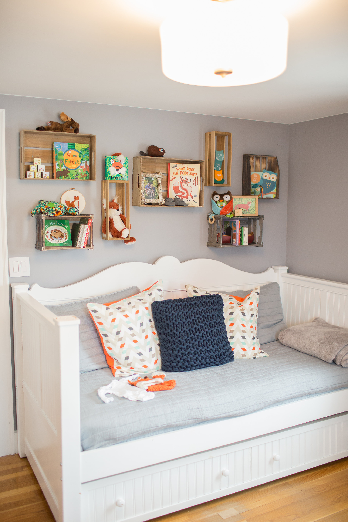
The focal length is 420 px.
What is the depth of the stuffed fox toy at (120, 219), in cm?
270.3
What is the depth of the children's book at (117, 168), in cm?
268.9
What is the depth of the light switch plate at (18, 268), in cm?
252.0
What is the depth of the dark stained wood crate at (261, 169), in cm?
319.1
